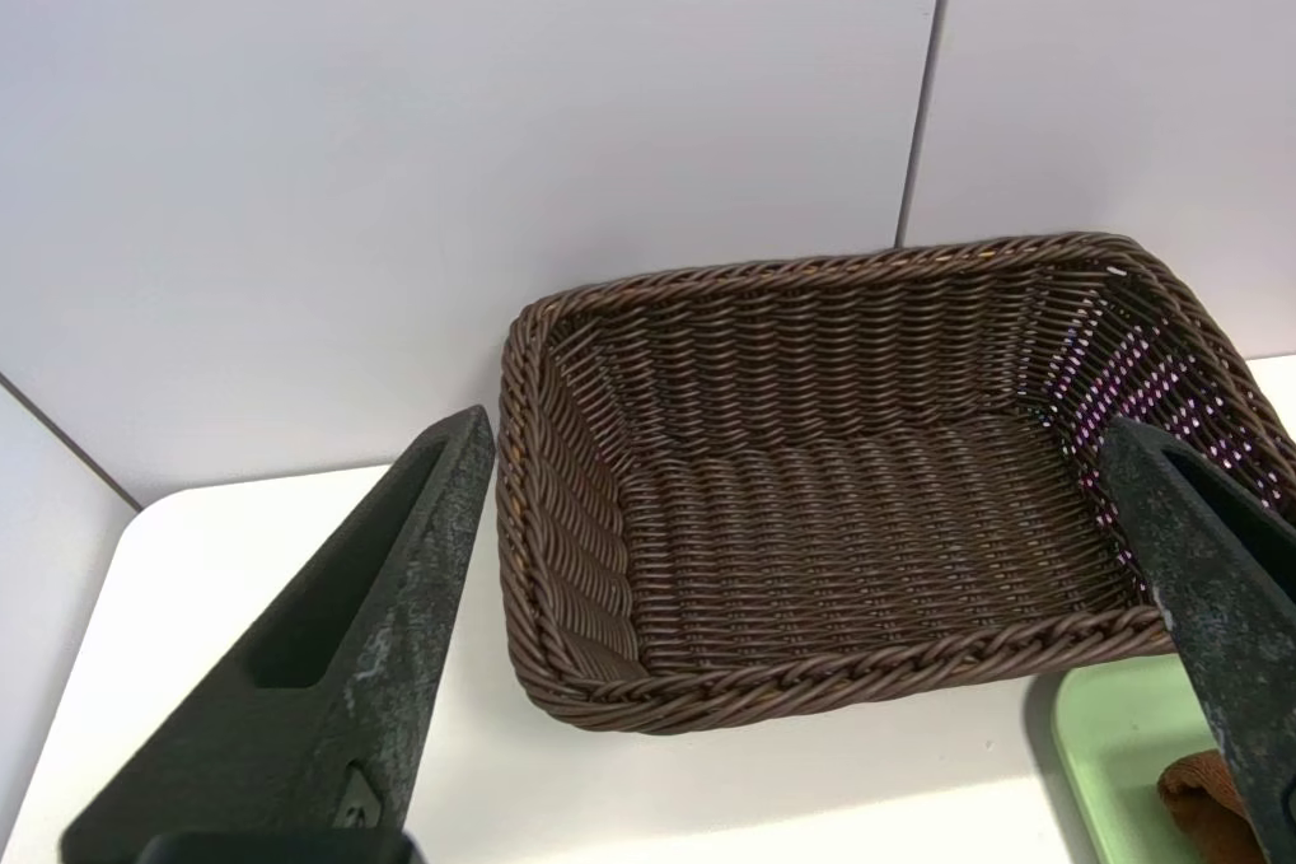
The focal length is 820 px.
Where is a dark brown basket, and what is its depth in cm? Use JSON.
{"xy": [809, 532], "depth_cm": 39.2}
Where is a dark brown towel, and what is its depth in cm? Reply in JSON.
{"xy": [1193, 787], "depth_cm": 30.3}
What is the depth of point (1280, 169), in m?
0.367
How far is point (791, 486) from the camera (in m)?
0.409
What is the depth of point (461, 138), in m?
0.304
